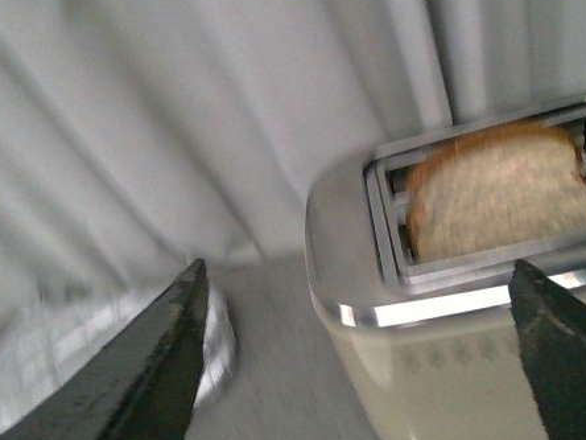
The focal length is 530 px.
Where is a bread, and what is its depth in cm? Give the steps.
Position in the image: (504, 185)
Opposite edges: (409, 206), (579, 168)
Size in pixels = √((579 − 409)² + (206 − 168)²) = 174 px
Physical size ≈ 8.8 cm
Distance = focal length × physical size ÷ size in pixels = 530 × 8.8 ÷ 174 = 26.8 cm
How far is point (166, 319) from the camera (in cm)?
8.0
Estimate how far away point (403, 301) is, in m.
0.258
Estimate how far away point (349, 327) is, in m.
0.267
